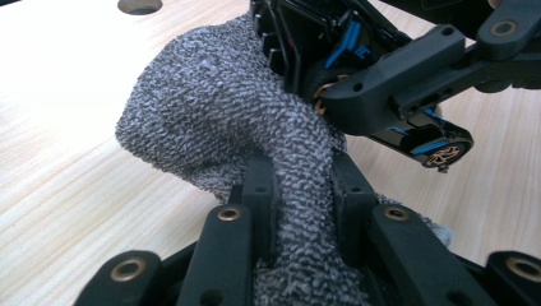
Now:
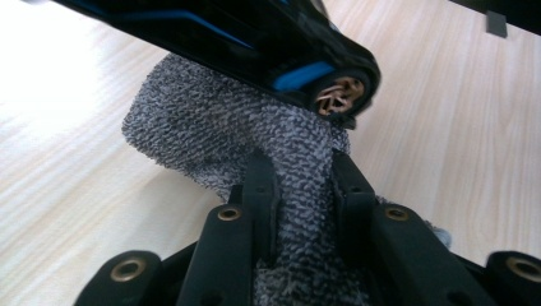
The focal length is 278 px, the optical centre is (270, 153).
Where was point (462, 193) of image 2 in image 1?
[507, 225]
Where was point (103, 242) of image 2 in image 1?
hidden
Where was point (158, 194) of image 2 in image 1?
hidden
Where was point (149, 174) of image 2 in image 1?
hidden
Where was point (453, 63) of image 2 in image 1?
[499, 108]
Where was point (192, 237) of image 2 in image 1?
hidden
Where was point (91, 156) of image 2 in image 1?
hidden
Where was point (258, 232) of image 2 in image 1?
on the gripper
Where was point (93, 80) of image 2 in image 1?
hidden
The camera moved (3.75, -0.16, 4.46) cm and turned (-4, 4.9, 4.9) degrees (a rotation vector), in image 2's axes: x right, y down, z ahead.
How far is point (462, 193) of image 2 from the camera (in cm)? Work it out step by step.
In image 1: (507, 225)
Lens distortion: small
With the camera's turn undone = (507, 225) rotated by (4, -4.9, -4.9) degrees = (470, 183)
Disparity in y = 183 - 193 = -10 px
Pixels from centre = 183 - 153 = 30 px
Depth = (focal length * move down - pixels from centre * move ahead) / disparity = (278 * (-0.16) - 30 * 4.46) / (-10) = (-44.48 - 133.8) / (-10) = -178.28 / (-10) = 17.8 cm
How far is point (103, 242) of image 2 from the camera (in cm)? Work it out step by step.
In image 1: hidden, so can't triangulate
Estimated depth: about 13.7 cm
